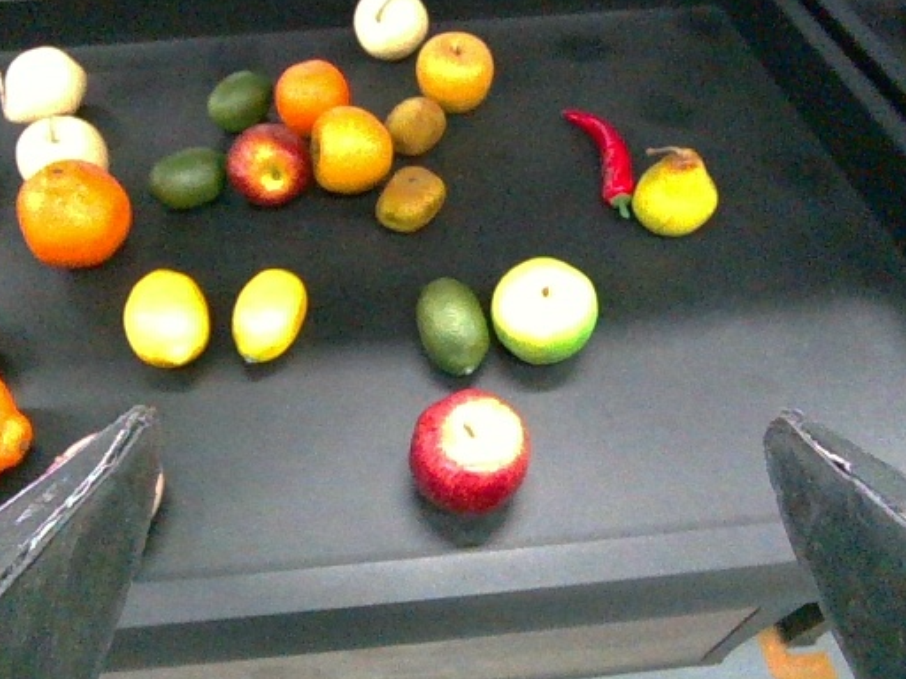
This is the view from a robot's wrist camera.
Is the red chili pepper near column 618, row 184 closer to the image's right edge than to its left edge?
yes
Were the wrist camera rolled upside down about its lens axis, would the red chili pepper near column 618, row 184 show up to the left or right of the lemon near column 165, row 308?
left
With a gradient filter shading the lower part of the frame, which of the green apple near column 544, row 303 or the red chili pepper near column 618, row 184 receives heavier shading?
the green apple
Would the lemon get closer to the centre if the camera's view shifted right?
no
